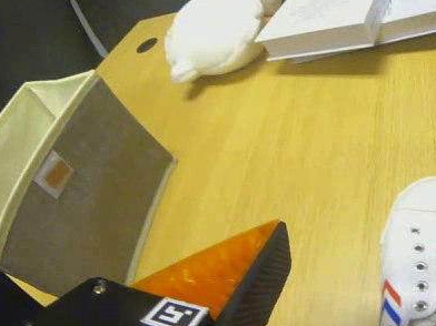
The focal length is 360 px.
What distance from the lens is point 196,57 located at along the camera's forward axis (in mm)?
531

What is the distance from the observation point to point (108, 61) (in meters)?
0.884

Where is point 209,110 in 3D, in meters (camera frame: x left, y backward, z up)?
(0.013, -0.535, 0.086)

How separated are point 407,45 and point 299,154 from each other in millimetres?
232

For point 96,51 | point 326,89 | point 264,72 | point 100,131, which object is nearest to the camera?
point 100,131

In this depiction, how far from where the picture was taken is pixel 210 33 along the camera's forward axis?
1.664ft

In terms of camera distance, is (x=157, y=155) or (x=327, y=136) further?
(x=157, y=155)

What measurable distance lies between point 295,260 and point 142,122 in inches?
15.00

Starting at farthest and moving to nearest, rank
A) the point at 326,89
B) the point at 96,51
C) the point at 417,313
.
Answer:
the point at 96,51, the point at 326,89, the point at 417,313

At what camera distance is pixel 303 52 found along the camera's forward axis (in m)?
0.443

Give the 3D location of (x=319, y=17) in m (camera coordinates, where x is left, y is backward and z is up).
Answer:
(-0.120, -0.411, 0.210)

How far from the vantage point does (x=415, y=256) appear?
0.222 metres

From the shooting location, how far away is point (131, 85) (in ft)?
2.364

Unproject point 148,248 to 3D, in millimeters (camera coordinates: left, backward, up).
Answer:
(94, -440, -122)

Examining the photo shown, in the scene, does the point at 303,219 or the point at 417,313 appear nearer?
the point at 417,313

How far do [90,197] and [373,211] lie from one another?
28.9cm

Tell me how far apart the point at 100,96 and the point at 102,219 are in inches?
5.84

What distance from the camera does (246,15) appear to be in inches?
19.67

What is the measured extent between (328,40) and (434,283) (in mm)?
337

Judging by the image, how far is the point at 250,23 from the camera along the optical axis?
0.498 metres

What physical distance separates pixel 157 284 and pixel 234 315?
30 mm

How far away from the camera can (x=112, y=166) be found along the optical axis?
41.2 cm

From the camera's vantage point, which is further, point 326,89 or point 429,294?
point 326,89
